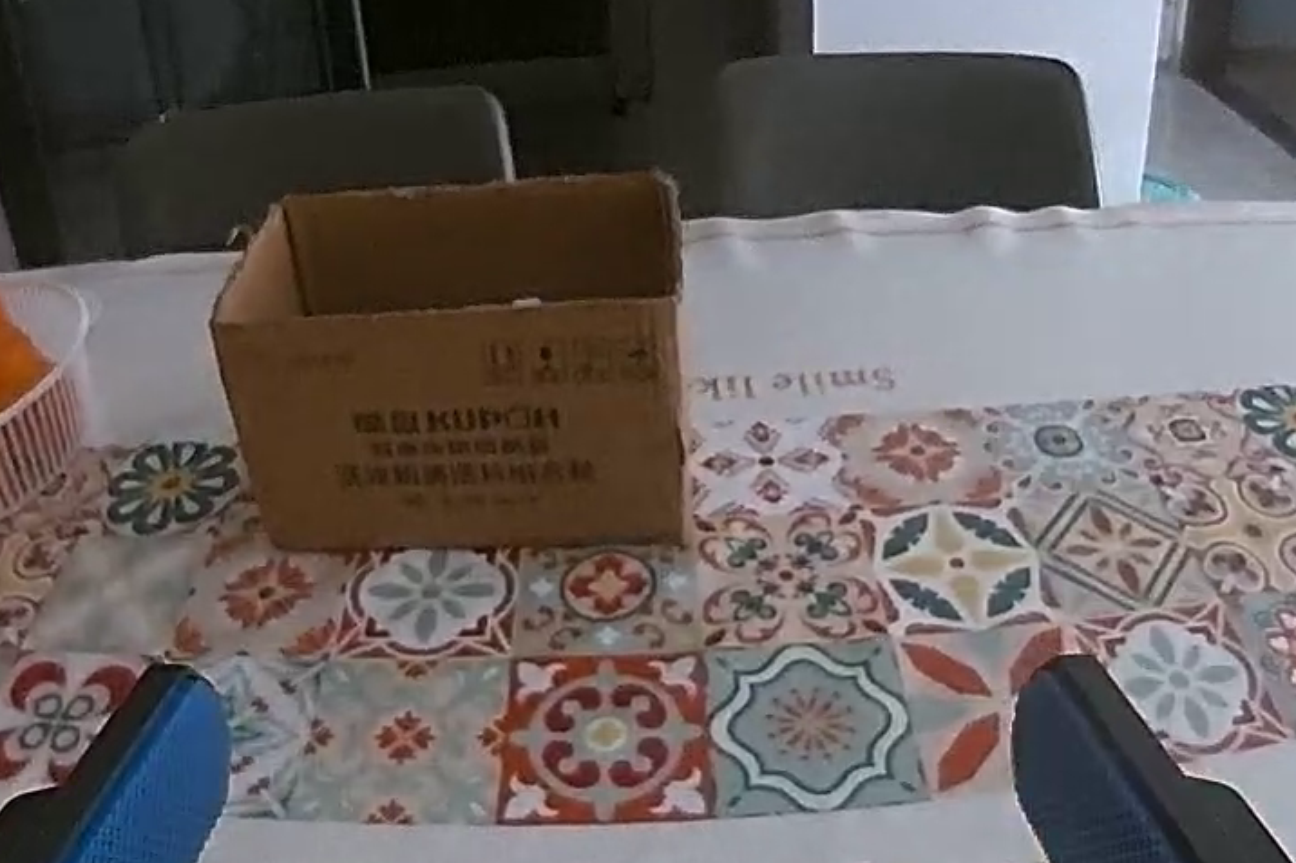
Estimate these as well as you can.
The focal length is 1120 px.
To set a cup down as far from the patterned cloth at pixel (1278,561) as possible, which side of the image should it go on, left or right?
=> left
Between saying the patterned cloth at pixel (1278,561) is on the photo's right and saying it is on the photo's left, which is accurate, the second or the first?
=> the first
